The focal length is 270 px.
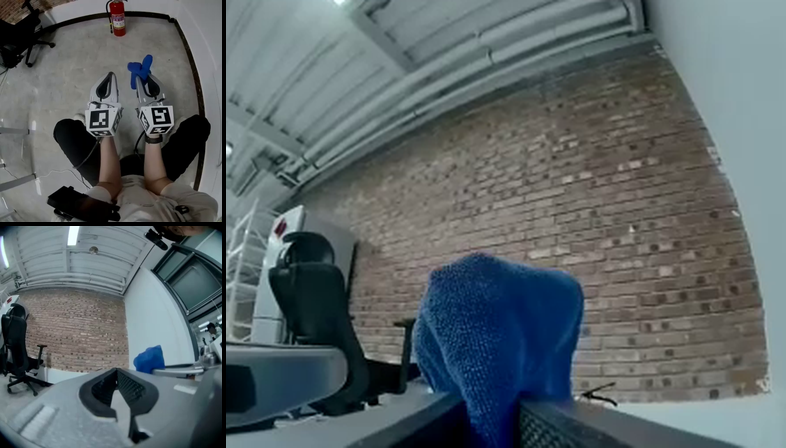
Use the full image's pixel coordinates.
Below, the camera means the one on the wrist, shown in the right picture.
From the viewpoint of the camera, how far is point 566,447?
60 mm

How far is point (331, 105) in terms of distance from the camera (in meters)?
2.405

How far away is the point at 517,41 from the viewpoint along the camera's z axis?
1.679 meters

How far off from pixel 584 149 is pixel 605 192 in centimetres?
30.5

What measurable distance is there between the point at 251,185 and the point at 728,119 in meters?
4.925

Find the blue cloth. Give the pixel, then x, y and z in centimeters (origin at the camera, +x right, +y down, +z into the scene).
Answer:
(489,420), at (-0.6, 7.4, 8.5)

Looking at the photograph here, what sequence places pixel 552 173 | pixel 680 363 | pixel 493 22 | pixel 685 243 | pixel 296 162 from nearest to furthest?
pixel 680 363
pixel 685 243
pixel 552 173
pixel 493 22
pixel 296 162

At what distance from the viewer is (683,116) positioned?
1.302m

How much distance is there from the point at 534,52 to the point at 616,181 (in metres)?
1.135

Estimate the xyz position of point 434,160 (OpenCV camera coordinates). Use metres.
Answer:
(-0.548, -0.500, 2.029)

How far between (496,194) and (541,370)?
1.555 meters

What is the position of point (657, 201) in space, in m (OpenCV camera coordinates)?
(0.724, -0.124, 1.205)

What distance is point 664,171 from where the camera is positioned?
1.242 m

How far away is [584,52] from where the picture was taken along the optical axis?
1.778 m

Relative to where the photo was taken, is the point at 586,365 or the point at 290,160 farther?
the point at 290,160

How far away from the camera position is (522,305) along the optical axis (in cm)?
10.6

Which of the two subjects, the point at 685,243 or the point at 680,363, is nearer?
the point at 680,363

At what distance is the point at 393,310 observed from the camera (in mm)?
1646
